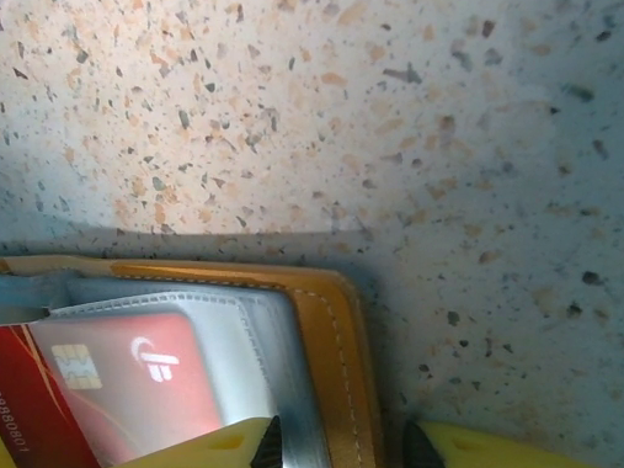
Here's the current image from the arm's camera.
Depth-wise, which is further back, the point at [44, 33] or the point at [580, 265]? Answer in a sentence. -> The point at [44, 33] is more distant.
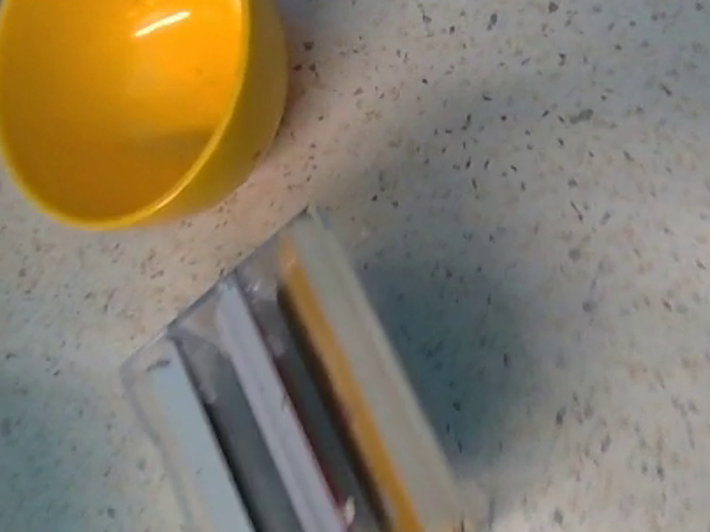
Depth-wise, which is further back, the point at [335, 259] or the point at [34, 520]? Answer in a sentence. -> The point at [34, 520] is more distant.
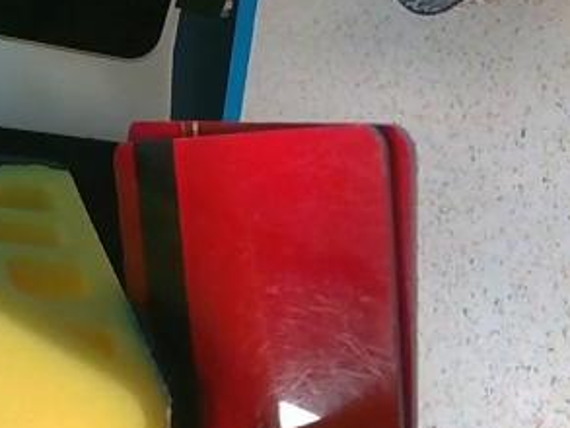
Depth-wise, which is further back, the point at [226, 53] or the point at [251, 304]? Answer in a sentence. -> The point at [226, 53] is more distant.
